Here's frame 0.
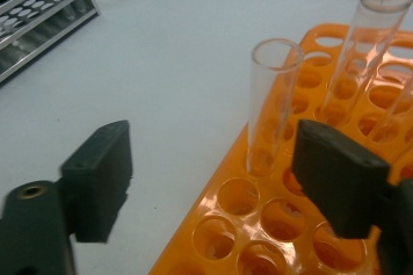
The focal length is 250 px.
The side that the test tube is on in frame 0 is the right.
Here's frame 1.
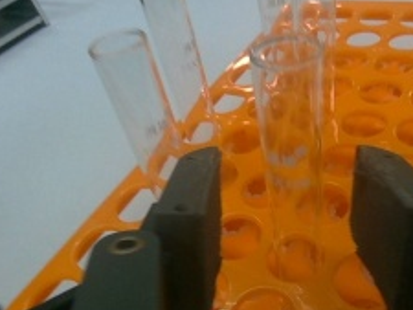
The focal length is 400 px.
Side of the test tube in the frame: left.
